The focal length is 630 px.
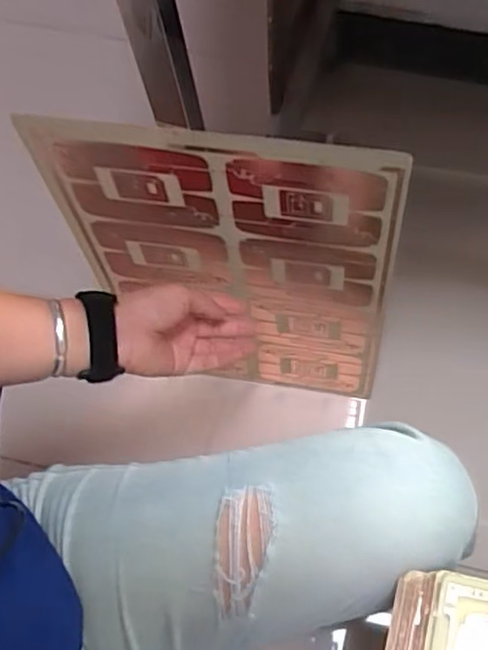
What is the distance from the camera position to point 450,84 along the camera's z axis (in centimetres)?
111.7

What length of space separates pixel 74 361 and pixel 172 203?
215mm

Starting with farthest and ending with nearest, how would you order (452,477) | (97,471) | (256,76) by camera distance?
(256,76) → (97,471) → (452,477)

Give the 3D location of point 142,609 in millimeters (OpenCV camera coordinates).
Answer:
(-67, 192, 408)

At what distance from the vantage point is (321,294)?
2.317 feet

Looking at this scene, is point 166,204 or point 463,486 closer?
point 463,486

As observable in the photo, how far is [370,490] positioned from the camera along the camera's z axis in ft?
1.206

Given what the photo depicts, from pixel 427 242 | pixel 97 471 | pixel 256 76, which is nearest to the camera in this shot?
pixel 97 471

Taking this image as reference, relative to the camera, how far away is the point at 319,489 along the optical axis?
1.243 ft

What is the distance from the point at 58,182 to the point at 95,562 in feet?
1.221

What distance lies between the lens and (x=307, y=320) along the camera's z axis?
74.9 centimetres

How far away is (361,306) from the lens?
0.705m

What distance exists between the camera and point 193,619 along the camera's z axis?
15.83 inches

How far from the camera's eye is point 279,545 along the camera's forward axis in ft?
1.232

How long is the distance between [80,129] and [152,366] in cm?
21.6

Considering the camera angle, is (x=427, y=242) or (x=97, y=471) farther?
(x=427, y=242)

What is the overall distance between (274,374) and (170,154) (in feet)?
1.234

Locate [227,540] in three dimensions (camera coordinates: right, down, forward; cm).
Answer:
(-1.0, 13.9, 39.0)

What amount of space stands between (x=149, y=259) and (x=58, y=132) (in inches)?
6.60

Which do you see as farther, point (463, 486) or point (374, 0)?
point (374, 0)

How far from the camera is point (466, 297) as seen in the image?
0.950 metres

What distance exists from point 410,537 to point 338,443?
0.253ft

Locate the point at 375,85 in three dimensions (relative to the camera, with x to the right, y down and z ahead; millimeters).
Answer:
(239, -415, 1160)
